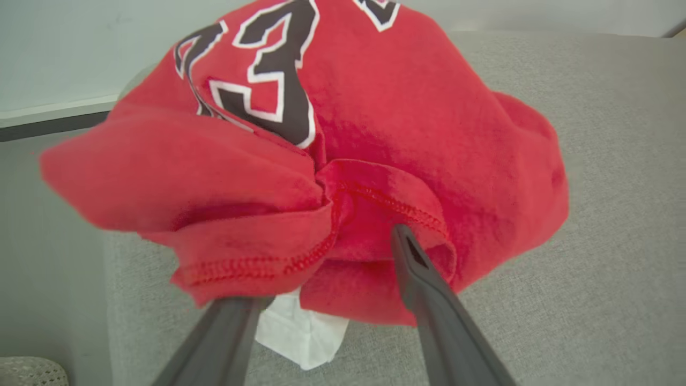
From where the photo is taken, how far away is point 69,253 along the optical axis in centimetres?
41.9

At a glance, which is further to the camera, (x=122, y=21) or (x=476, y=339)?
(x=122, y=21)

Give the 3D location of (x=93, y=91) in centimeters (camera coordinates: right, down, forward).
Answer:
(-42.2, -21.1, 42.5)

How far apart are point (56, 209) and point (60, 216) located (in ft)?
0.06

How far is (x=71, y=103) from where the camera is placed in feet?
1.43

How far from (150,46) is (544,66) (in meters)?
0.51

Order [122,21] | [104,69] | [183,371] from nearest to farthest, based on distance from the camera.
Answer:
[183,371] < [122,21] < [104,69]

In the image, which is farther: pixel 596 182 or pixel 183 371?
pixel 596 182

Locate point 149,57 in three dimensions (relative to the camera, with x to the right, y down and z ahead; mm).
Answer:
(-298, -246, 393)

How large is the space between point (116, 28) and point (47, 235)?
0.36m

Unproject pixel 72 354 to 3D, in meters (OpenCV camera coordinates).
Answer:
(-0.375, 0.194, 0.342)

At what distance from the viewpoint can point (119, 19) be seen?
0.33 metres

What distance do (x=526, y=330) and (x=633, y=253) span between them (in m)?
0.10

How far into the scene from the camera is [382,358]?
13.8 cm

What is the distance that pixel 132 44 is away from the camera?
0.37 m

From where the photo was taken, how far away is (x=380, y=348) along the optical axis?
13.9 centimetres

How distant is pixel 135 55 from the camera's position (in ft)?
1.26

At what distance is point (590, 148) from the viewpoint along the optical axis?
200 millimetres

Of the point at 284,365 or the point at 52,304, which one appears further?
the point at 52,304

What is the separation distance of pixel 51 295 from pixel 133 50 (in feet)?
1.32

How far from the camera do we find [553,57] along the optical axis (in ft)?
0.81

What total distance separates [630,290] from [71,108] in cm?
75.8

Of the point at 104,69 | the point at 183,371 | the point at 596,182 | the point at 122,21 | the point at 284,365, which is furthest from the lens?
the point at 104,69
